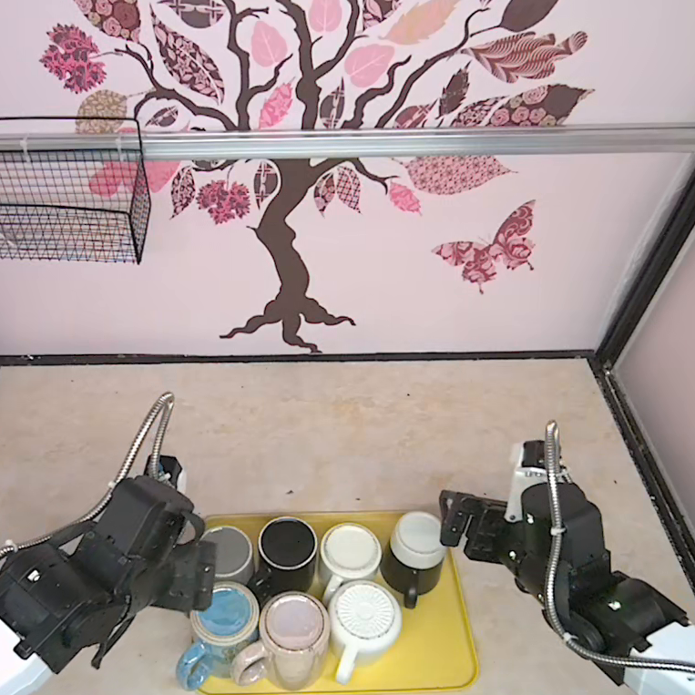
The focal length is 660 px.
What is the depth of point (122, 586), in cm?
54.2
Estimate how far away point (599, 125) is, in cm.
94.9
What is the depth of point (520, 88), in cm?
91.5
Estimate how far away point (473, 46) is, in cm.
86.9
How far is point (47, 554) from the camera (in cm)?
49.8
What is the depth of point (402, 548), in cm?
87.9
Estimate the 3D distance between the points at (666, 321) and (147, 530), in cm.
104.1
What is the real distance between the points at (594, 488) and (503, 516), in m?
0.43
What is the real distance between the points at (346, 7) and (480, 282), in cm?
52.9
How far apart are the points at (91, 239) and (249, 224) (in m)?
0.30
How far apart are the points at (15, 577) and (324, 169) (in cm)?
77.3
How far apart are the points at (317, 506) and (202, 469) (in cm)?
20.1
